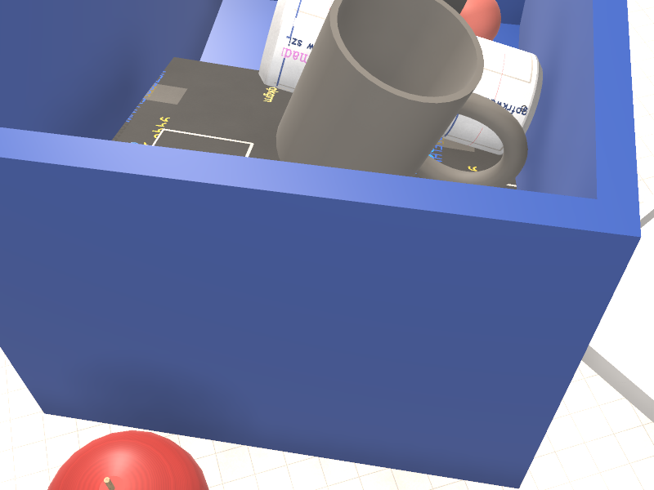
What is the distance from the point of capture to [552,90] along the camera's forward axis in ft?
1.356

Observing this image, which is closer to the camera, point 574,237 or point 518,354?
point 574,237

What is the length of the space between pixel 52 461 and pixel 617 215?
1.070 ft

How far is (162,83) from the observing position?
0.466 m

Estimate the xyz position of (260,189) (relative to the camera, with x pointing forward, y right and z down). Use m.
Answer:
(0.275, -0.022, -0.018)

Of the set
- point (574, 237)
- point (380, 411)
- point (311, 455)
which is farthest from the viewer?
point (311, 455)

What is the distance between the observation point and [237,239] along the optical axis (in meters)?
0.300

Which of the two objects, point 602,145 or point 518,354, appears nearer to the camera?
point 602,145

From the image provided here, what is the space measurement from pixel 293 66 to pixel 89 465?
206 millimetres

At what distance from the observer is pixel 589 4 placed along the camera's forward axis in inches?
13.26

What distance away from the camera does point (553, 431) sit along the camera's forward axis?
0.458 m

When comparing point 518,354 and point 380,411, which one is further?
point 380,411

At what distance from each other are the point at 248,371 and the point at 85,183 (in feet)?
0.433

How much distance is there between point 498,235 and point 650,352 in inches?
10.01

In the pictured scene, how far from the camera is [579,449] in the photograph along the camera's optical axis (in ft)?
1.483

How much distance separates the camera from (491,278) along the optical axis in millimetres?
293

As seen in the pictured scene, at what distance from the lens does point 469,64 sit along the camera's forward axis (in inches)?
13.64

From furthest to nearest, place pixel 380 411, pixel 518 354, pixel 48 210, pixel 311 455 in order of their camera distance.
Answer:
pixel 311 455
pixel 380 411
pixel 518 354
pixel 48 210

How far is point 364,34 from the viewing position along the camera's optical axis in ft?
1.215

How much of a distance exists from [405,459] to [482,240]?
193 mm

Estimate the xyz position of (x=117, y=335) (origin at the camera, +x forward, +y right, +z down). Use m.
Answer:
(0.376, -0.093, 0.040)

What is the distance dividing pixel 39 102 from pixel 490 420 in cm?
25.1

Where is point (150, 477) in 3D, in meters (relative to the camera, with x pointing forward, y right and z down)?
(0.374, -0.078, 0.103)
